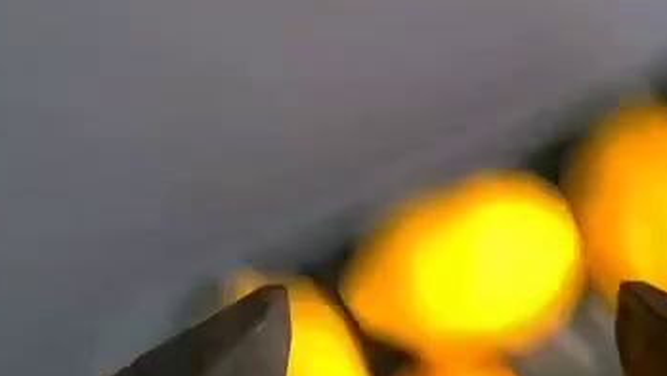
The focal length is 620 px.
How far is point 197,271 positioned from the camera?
20.6 cm

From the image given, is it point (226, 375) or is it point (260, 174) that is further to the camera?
point (260, 174)

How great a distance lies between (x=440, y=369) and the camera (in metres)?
0.178

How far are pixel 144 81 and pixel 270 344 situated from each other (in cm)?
13.8

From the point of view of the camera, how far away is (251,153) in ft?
0.675

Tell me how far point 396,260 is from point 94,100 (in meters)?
0.107

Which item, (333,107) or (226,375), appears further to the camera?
(333,107)

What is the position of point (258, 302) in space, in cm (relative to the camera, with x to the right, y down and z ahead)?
(-1.1, 1.7, 9.4)

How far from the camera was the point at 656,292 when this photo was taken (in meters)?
0.097

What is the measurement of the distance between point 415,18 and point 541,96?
2.03 inches

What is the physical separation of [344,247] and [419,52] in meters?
0.070

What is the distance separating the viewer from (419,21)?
0.685 ft

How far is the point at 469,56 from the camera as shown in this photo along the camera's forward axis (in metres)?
0.210

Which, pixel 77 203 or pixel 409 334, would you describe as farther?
pixel 77 203

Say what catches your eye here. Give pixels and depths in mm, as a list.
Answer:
- lemons (461, 262): 165 mm

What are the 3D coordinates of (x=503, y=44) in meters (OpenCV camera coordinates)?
(0.059, -0.049, 0.211)

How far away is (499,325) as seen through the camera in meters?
0.170

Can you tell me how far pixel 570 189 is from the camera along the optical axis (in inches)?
7.18
